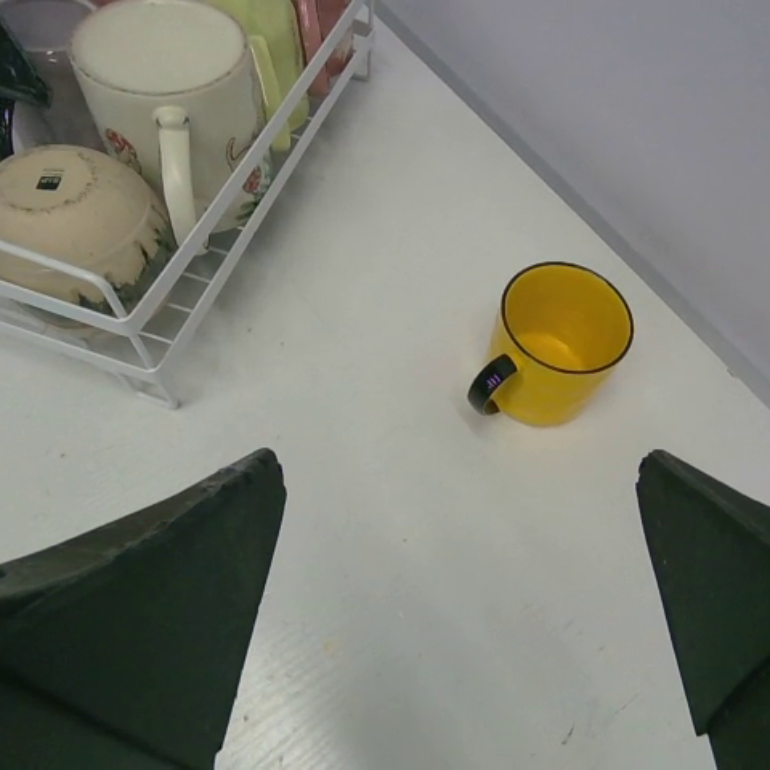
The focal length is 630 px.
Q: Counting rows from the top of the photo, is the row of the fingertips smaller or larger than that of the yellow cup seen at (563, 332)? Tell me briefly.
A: The row number is larger for the fingertips.
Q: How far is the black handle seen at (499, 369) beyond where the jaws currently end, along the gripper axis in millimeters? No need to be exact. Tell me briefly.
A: 176 mm from the fingertips.
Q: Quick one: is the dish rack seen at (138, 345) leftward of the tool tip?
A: yes
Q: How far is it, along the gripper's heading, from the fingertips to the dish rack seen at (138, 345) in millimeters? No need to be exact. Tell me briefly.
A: I'd say 163 mm.
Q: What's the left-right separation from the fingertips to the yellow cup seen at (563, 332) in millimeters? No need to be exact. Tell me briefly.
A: Just about 74 mm right.
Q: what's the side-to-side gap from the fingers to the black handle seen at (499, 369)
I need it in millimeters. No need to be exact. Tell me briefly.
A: I'd say 21 mm right.
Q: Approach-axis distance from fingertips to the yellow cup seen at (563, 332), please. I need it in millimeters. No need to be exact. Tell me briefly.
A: 254 mm along the approach axis.
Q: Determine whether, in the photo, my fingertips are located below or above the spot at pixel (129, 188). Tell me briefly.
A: In the photo, the fingertips are below the spot at pixel (129, 188).
